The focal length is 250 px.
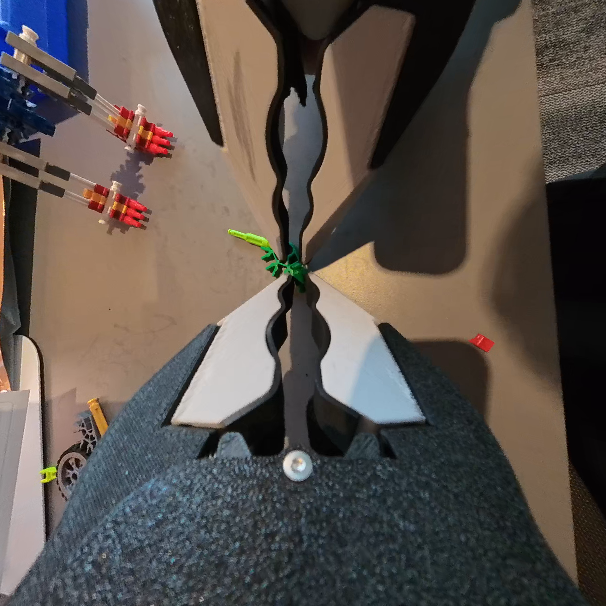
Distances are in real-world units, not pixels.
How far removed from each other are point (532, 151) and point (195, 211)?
0.206 metres

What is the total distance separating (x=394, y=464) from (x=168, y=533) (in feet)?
0.139

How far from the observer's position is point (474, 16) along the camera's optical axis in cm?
14.0

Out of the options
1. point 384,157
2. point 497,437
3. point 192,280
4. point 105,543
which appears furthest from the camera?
point 192,280

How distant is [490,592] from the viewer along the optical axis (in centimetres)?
3.7

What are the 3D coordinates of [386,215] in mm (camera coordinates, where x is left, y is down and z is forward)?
(-49, -52, 150)

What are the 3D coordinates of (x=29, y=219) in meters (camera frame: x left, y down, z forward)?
(0.257, -0.078, 0.239)

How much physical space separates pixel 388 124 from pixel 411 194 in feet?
0.218

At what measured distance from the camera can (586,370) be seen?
0.134 meters

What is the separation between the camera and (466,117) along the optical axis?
0.140 m

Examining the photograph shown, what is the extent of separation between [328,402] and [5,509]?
0.855 feet

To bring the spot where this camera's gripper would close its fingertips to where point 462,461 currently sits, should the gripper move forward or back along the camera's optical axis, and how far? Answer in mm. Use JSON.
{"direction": "back", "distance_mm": 96}

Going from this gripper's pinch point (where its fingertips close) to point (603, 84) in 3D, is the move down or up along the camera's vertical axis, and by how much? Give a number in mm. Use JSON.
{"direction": "up", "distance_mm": 583}

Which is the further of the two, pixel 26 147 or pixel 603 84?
pixel 603 84

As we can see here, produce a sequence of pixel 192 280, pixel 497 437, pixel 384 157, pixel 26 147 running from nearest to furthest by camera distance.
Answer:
pixel 384 157 < pixel 497 437 < pixel 192 280 < pixel 26 147

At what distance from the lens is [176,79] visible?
0.196 meters

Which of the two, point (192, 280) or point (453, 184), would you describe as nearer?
point (453, 184)

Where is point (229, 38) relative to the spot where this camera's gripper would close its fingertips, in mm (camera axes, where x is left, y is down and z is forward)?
(23, -69, -71)

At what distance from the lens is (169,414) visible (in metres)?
0.065

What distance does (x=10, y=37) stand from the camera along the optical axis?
0.135 meters

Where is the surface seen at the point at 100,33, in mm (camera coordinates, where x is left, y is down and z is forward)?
(175, -233, 220)

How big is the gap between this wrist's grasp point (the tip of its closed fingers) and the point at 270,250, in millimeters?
32

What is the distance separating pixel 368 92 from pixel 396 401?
9.7cm

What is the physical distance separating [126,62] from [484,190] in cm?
29.0

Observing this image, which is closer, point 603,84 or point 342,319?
point 342,319

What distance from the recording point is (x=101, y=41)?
220 mm

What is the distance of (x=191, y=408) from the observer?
0.066 metres
